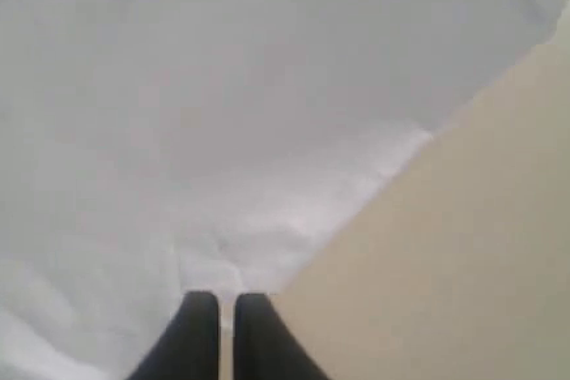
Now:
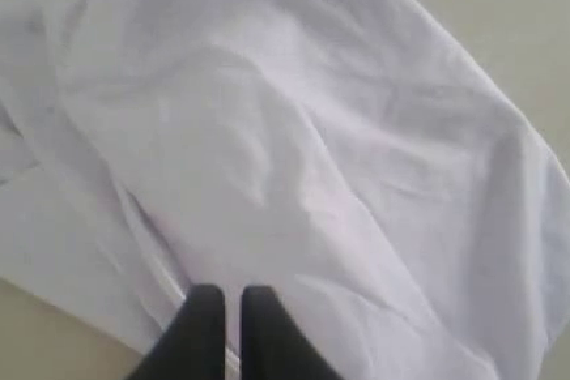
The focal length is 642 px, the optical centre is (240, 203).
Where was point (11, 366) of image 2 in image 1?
out of view
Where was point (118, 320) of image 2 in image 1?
out of view
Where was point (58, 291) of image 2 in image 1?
out of view
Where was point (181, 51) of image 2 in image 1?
out of view
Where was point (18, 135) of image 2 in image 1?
out of view
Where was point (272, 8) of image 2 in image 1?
out of view
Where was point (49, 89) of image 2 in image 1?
out of view
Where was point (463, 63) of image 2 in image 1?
out of view
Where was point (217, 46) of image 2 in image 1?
out of view
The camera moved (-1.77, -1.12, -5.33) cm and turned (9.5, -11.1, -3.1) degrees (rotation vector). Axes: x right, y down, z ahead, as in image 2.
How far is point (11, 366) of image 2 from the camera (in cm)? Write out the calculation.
In image 1: out of view, so can't triangulate
Depth ≈ 28.8 cm
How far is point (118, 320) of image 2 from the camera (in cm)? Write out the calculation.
In image 1: out of view, so can't triangulate
Depth ≈ 29.9 cm
